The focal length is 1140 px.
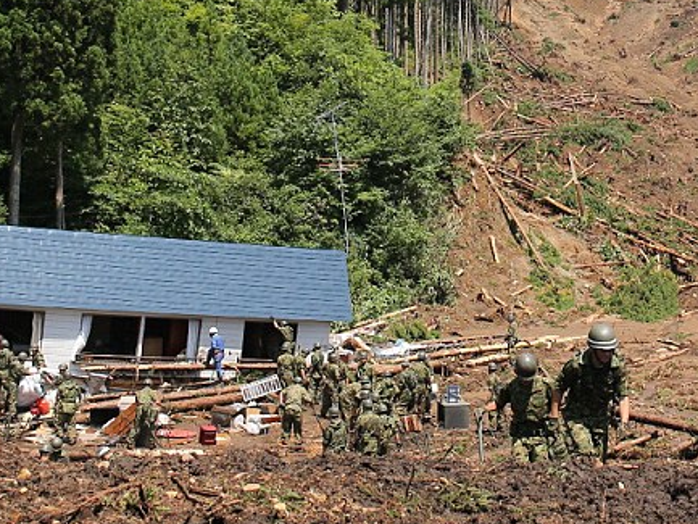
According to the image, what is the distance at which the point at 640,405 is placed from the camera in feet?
61.0

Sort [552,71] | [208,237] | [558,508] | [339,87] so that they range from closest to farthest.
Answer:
[558,508], [208,237], [339,87], [552,71]

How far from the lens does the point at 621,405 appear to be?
38.2 feet

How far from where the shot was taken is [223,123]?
1298 inches

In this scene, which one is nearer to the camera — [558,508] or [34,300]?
[558,508]

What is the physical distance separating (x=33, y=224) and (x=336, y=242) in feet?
26.7

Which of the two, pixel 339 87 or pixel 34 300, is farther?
pixel 339 87

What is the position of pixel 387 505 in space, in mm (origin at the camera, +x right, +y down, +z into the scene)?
(296, 1844, 8614)

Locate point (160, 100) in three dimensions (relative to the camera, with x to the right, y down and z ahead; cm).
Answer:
(-535, -459, 3254)

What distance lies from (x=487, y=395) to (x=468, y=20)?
4815 centimetres

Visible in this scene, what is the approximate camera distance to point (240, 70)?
34514 millimetres

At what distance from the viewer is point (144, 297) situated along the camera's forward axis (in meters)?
22.9

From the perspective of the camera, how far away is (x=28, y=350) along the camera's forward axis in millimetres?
22052

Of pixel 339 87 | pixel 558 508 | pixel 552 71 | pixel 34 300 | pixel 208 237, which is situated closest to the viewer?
pixel 558 508

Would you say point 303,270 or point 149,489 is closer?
point 149,489

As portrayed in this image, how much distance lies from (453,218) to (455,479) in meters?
24.2

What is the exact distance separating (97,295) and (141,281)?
1.03 m

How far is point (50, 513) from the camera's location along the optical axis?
27.2ft

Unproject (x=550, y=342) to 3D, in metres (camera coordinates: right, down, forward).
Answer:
(4.57, 1.82, 25.57)

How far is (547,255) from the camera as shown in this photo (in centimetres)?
3294

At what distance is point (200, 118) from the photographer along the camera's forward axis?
32.6m

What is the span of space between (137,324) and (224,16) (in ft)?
59.4

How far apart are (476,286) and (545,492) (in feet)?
73.1
